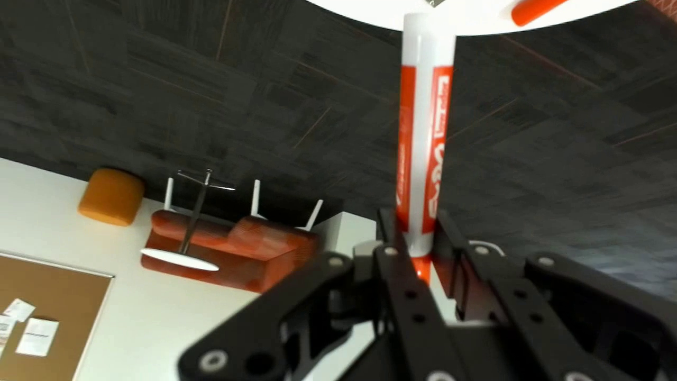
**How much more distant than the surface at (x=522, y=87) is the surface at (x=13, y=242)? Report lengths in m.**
2.1

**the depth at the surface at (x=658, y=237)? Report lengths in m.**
3.2

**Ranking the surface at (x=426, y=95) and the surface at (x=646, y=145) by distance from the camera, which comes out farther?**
surface at (x=646, y=145)

